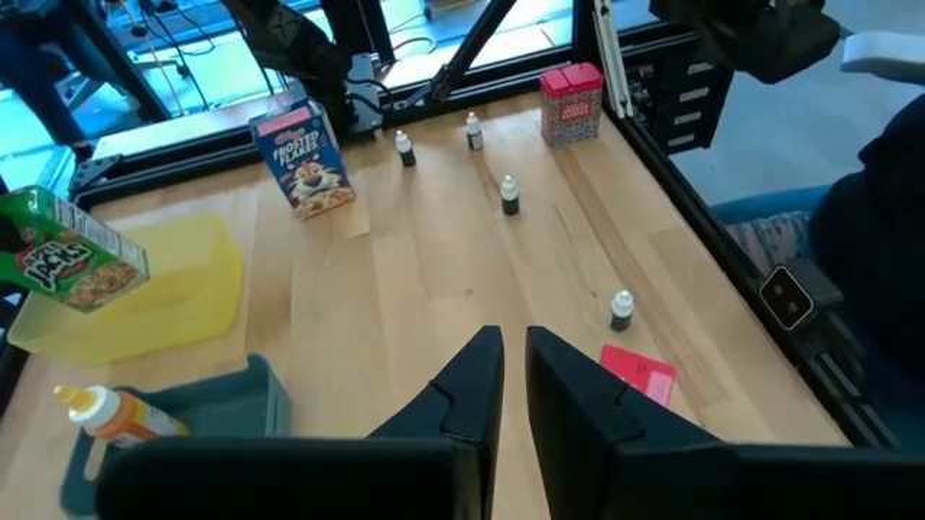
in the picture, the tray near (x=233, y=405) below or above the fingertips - Below.
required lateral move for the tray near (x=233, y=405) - Left.
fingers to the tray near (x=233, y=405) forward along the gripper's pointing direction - 257 millimeters.
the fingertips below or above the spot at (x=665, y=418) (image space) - Above.
